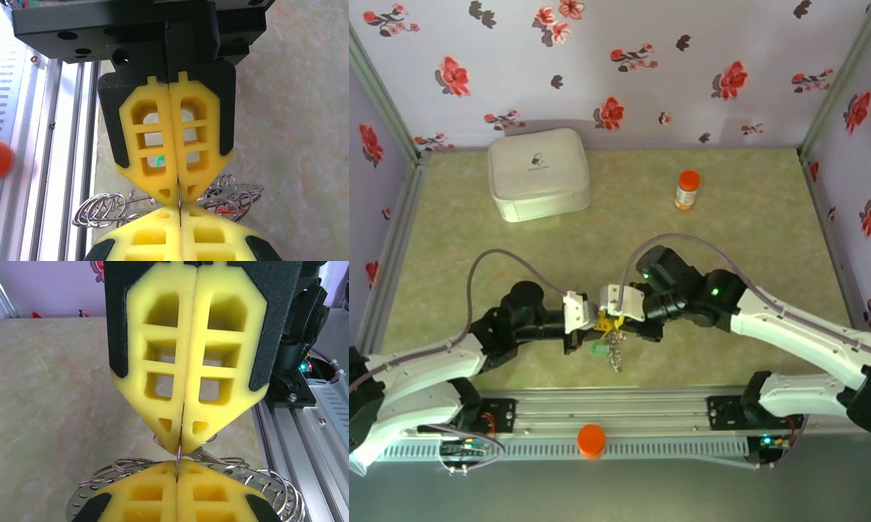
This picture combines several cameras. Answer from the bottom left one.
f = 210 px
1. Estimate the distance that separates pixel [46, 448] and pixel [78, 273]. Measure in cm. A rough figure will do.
55
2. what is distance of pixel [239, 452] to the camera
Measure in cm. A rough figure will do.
27
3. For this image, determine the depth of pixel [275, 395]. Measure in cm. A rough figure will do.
33
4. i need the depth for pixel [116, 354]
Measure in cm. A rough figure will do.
7
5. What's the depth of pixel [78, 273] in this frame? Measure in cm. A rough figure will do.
63
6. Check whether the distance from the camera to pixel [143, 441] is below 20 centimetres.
no
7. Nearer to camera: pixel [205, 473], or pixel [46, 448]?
pixel [205, 473]
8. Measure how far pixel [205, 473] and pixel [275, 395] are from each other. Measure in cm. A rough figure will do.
29
